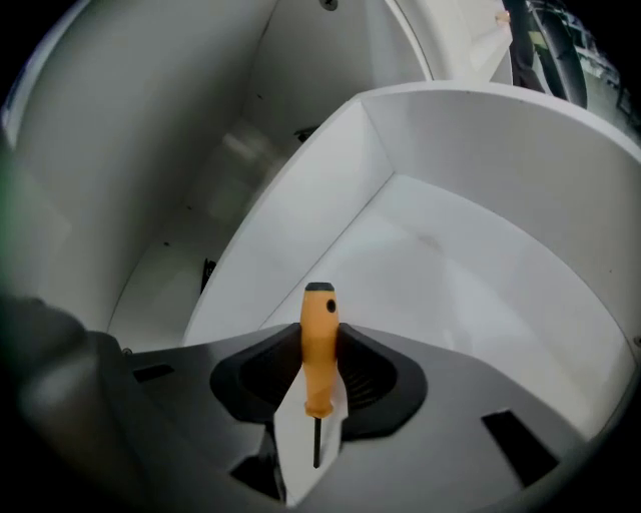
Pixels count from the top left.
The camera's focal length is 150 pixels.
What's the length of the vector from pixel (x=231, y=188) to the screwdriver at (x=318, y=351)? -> ~57.6 centimetres
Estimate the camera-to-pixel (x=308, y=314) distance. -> ~10.0 centimetres
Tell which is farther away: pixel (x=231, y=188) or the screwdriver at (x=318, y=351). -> pixel (x=231, y=188)
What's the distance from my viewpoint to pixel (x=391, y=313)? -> ~9.4 centimetres
